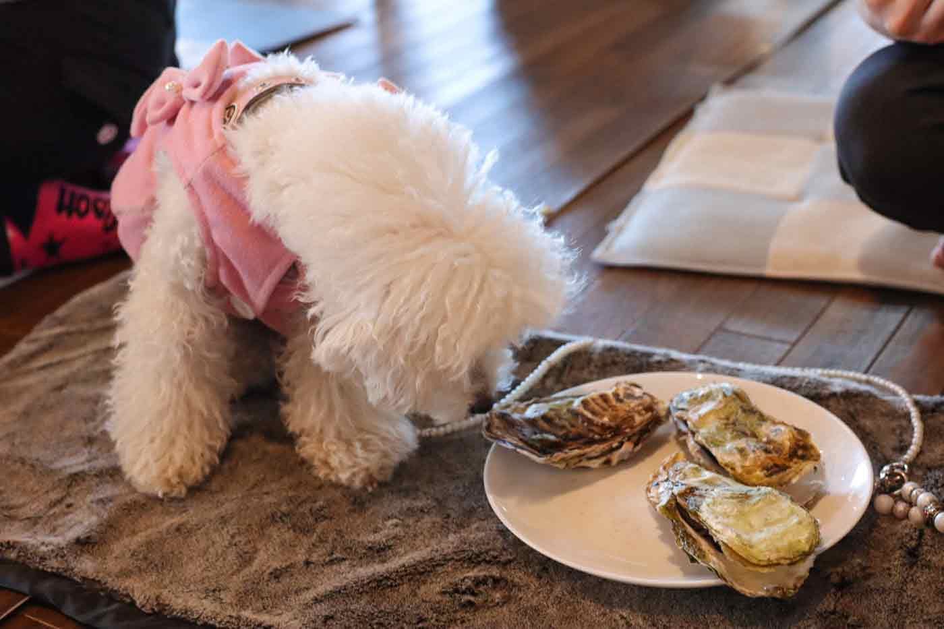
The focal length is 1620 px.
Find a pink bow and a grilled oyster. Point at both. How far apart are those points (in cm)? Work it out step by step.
Pink bow: pixel (188, 85), depth ≈ 102.6 cm
Grilled oyster: pixel (578, 427), depth ≈ 97.0 cm
Difference across the image ≈ 32.4 cm
Depth difference = 102.6 - 97.0 = 5.6 cm
Straight-line distance = √(difference across the image² + depth difference²) = √(32.4² + 5.6²) = 32.9 cm
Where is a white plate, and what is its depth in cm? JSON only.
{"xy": [620, 502], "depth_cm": 95.7}
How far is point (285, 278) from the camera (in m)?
0.986
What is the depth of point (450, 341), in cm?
88.1
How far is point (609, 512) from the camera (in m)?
0.949
